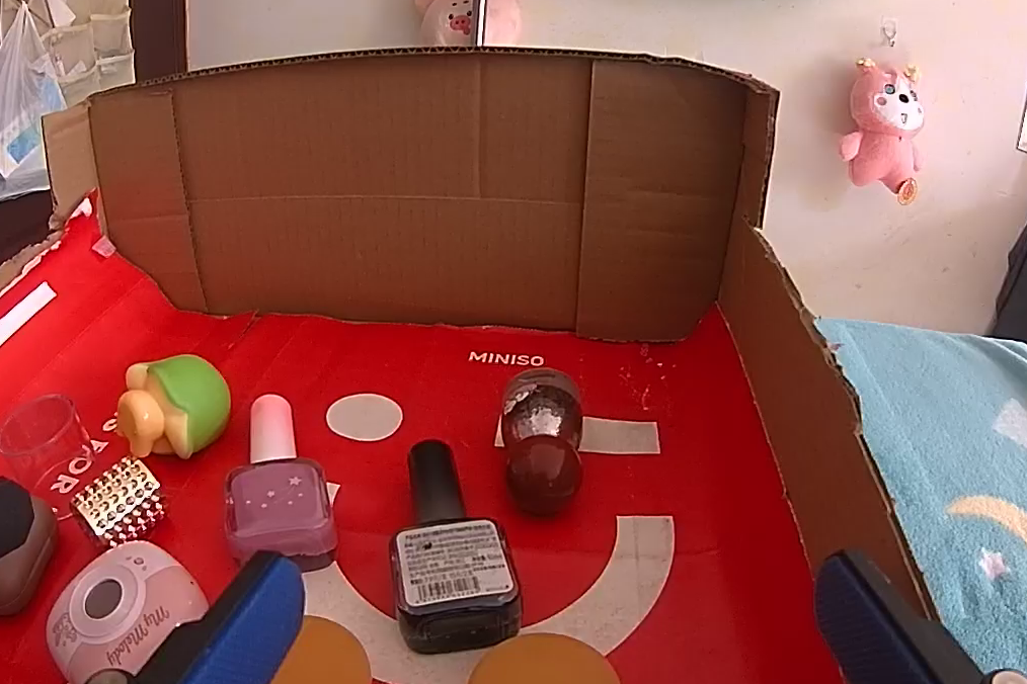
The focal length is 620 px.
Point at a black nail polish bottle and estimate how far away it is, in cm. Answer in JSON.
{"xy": [456, 591], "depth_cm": 15.4}
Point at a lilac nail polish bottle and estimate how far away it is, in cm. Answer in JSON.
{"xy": [277, 499], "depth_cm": 17.5}
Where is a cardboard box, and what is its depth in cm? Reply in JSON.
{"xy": [530, 188], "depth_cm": 27.1}
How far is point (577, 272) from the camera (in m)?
0.289
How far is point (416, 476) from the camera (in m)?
0.198
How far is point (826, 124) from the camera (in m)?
0.990
